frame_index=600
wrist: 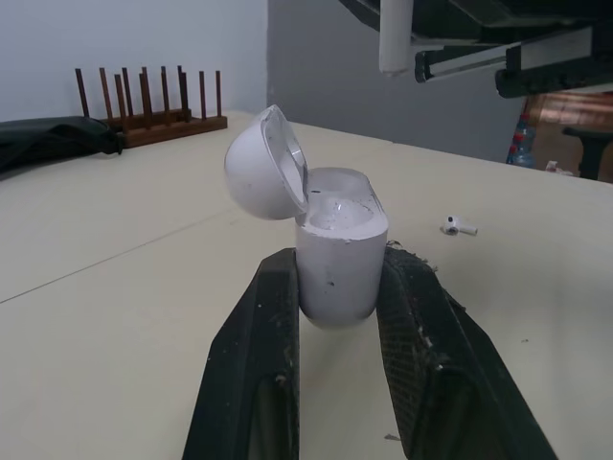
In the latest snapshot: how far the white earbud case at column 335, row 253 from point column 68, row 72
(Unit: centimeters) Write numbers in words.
sixty-four centimetres

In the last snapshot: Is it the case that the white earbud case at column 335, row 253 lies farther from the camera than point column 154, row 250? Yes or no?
no

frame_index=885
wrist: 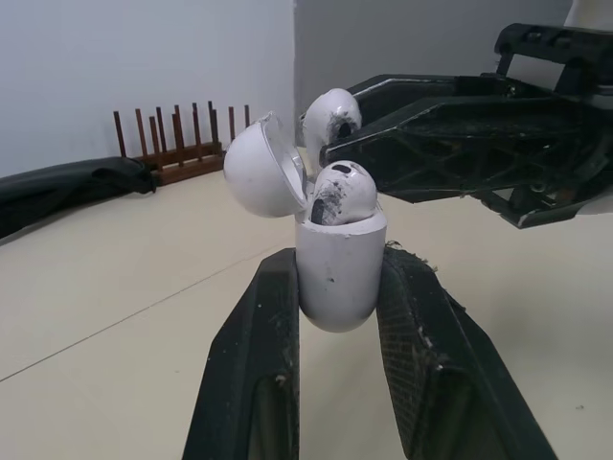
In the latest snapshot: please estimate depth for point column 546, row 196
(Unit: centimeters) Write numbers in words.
thirteen centimetres

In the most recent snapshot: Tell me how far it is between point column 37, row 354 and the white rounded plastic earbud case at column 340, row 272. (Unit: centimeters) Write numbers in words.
twenty-four centimetres

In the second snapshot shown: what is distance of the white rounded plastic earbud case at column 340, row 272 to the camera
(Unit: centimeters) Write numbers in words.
eight centimetres

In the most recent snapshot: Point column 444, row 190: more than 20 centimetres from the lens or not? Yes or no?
no

